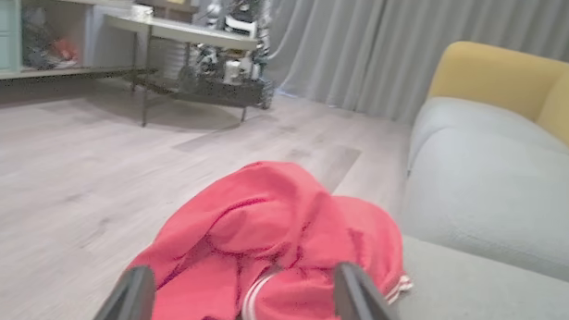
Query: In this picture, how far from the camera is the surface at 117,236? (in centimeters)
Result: Looks like 111.8 centimeters.
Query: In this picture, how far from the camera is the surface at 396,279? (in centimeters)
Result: Looks like 36.6 centimeters.
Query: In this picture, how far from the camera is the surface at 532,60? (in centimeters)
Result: Looks like 255.7 centimeters.
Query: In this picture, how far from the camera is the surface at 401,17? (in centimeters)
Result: Looks like 350.3 centimeters.
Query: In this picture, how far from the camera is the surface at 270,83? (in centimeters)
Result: Looks like 320.1 centimeters.
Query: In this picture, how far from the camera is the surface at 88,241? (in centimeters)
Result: Looks like 107.3 centimeters.
